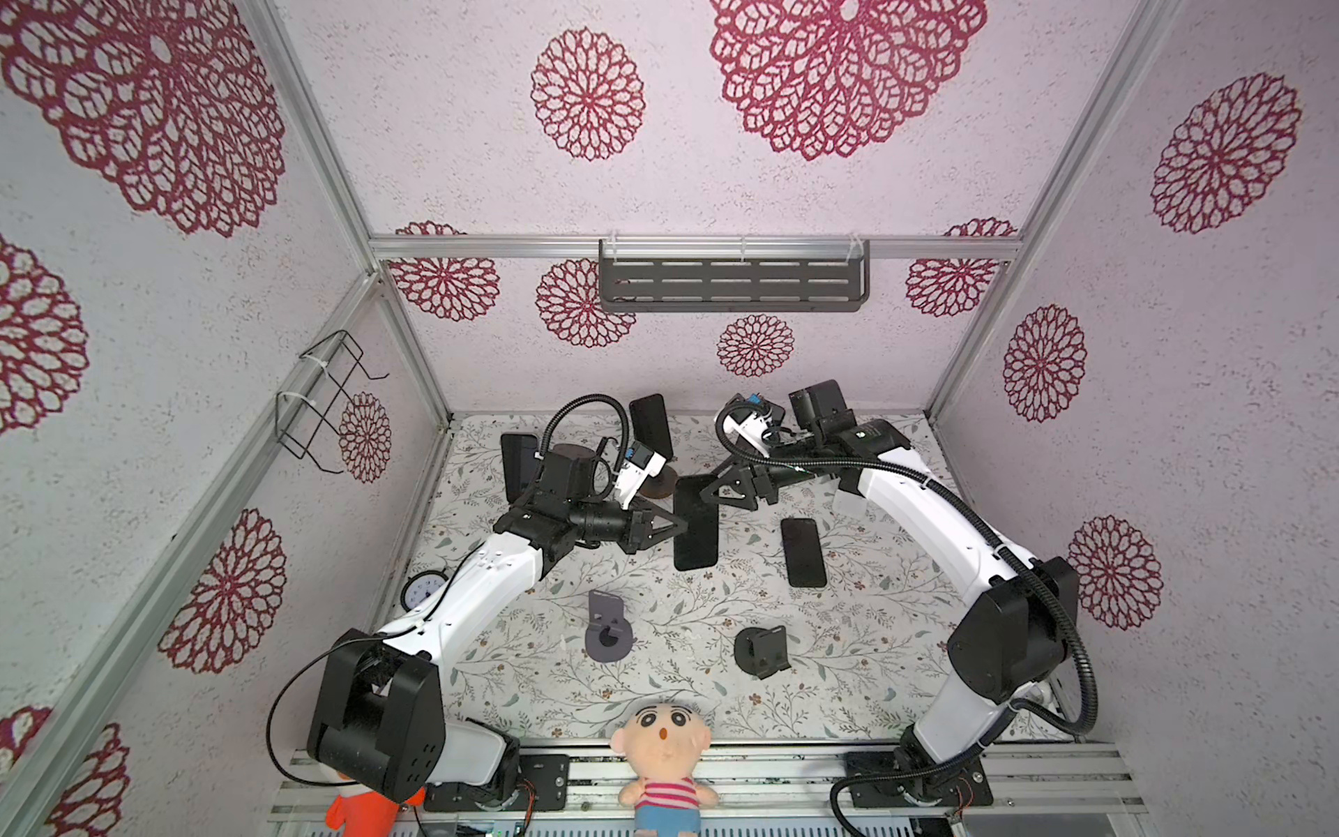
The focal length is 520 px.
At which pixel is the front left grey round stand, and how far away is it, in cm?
(609, 635), 84.6 cm
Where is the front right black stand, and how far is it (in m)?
(756, 644), 0.803 m
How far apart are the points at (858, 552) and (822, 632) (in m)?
0.19
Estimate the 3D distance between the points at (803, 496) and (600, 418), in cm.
50.0
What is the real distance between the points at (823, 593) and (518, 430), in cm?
75.5
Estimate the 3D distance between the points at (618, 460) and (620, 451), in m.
0.01
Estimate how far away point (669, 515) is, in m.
0.74
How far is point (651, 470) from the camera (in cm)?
71.6
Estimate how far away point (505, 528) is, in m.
0.60
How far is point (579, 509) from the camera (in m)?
0.69
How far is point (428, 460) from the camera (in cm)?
122.3
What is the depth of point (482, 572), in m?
0.53
